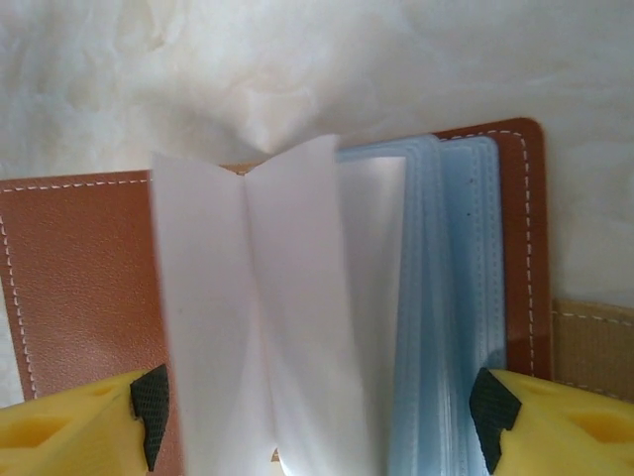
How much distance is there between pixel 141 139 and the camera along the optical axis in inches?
6.63

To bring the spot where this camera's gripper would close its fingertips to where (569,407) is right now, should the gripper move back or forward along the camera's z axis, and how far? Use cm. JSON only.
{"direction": "back", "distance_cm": 2.3}

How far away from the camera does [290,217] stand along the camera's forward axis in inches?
3.99

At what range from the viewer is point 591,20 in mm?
77

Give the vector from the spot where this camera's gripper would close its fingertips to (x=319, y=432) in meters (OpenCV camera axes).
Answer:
(0.000, 0.015, 0.010)

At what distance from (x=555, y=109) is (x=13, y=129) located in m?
0.296

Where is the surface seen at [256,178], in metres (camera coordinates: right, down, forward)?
(-0.017, -0.017, 0.107)

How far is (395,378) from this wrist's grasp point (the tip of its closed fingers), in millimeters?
19

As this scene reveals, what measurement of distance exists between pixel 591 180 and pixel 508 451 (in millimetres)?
58

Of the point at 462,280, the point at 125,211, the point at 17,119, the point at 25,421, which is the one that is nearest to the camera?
the point at 25,421

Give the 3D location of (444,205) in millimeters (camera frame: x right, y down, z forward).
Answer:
(30, -8, 90)

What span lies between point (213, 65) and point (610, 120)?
0.120 m

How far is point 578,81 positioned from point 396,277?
5.6cm

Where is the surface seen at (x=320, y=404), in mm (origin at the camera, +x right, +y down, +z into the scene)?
(1, 42, 102)

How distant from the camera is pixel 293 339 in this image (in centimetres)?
10.5

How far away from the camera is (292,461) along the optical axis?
11.2cm

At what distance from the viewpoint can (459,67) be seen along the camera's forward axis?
0.092m

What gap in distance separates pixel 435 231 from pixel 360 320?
0.091 feet

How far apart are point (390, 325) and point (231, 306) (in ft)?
0.140

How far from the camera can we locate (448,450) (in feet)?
0.312

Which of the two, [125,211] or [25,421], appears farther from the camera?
[125,211]

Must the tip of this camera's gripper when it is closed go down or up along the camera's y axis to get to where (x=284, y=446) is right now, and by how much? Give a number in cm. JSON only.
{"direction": "down", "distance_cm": 2.5}

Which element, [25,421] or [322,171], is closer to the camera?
[25,421]

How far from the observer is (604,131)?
0.078m

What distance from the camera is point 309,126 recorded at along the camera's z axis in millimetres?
118

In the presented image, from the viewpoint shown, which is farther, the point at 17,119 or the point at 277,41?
the point at 17,119

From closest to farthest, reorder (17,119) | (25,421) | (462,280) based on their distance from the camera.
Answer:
(25,421) < (462,280) < (17,119)
